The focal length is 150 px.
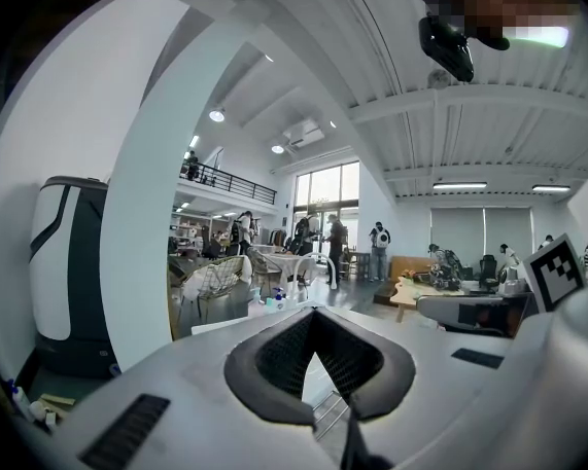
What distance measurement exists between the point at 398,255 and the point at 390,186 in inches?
83.91

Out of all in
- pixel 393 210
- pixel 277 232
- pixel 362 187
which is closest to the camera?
pixel 393 210

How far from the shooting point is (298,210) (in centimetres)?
694.8

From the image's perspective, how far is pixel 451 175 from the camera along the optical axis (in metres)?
2.03

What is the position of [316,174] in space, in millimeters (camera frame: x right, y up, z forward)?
(991, 2747, 6670)

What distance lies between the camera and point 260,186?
6.89 metres

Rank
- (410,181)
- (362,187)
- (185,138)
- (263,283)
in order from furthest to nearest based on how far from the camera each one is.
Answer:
1. (362,187)
2. (410,181)
3. (263,283)
4. (185,138)

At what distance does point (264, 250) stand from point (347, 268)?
2600 mm

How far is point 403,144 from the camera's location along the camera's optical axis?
6.298 ft

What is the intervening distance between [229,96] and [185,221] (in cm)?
467.2

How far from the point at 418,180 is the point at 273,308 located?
13.649 ft

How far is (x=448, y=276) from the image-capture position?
1324mm

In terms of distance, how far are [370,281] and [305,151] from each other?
18.581 ft

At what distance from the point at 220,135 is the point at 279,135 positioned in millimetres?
2407

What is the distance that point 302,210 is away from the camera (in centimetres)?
683.7

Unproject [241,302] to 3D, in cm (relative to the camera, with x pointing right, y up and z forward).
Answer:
(-71.0, -90.4, 196.2)

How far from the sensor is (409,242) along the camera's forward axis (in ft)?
12.93

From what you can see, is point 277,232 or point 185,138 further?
point 277,232

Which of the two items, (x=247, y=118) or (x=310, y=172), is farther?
(x=310, y=172)

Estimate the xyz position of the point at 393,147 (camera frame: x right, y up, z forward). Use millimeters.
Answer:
(1629, 1465, 2062)

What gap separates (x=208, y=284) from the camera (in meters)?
0.94

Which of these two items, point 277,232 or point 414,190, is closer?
point 414,190

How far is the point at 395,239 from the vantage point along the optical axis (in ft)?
13.76
